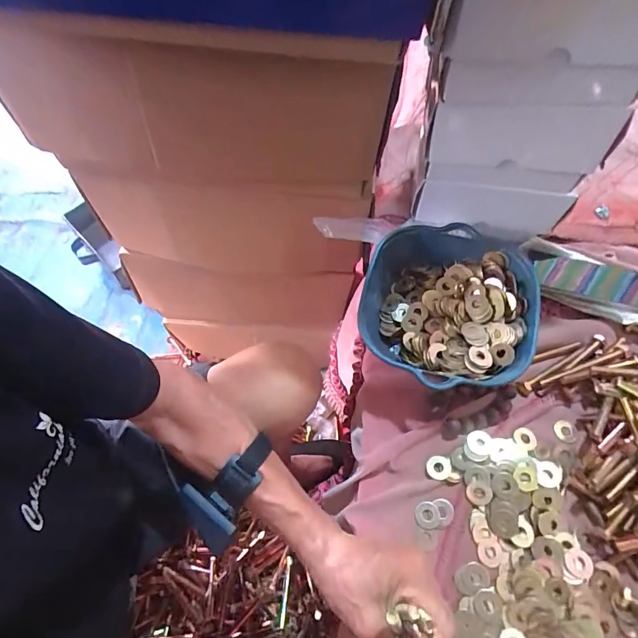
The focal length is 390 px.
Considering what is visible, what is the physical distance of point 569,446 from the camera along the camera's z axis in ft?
1.40

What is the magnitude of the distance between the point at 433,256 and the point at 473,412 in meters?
0.19

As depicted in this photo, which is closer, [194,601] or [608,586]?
[608,586]

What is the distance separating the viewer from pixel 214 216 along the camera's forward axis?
0.52 m

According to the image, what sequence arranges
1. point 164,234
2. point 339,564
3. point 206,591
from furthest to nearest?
point 206,591 > point 164,234 > point 339,564

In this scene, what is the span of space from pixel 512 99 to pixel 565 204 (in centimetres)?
17.0

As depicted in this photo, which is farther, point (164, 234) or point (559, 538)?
point (164, 234)

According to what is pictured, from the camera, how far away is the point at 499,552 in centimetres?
37.9

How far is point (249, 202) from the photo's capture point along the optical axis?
49.4cm

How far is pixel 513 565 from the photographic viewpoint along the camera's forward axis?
373 mm

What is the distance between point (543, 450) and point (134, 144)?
55.2 centimetres

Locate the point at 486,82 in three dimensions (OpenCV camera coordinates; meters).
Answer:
(0.149, -0.210, 0.343)

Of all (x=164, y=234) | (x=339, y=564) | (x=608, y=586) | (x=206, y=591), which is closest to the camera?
(x=339, y=564)

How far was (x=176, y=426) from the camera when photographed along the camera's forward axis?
38.1 centimetres

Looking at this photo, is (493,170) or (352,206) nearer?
(493,170)

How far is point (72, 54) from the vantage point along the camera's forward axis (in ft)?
1.14

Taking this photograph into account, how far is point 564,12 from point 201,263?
0.49 m

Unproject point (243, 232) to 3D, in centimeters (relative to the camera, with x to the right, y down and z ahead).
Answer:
(-10.8, -12.3, 55.0)

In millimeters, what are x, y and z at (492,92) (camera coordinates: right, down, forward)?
(158, -207, 352)

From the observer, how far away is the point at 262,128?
36.3 cm

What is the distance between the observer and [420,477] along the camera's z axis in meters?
0.41

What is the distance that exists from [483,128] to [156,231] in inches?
16.88

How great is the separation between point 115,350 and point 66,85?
0.26 metres
